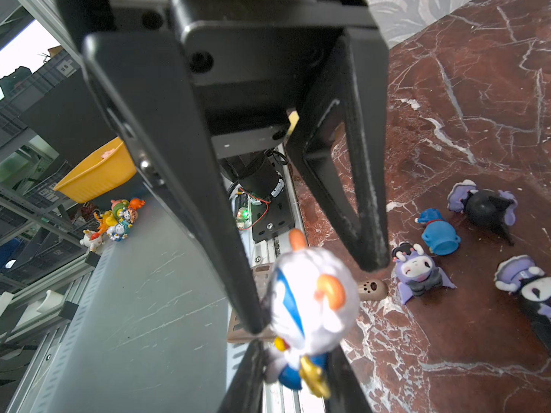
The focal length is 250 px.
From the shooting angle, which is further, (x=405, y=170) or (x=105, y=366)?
(x=105, y=366)

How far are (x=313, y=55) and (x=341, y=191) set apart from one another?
0.174 feet

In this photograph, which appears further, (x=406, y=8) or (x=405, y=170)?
(x=406, y=8)

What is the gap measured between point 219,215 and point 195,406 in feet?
1.044

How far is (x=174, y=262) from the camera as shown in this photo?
471mm

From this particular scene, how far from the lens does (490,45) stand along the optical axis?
40.2 cm

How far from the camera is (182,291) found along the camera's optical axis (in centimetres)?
41.6

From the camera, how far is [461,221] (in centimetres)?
26.2

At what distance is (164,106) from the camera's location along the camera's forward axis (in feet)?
0.202

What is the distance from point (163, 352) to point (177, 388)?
0.062 meters

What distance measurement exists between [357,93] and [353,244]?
53mm

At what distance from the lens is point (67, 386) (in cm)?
42.0

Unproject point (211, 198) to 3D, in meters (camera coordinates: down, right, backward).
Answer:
(-0.002, -0.016, -0.065)

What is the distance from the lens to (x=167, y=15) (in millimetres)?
75

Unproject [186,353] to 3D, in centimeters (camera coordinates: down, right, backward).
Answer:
(18.2, -11.6, -33.9)

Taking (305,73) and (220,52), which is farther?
(305,73)

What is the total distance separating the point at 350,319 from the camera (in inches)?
2.63

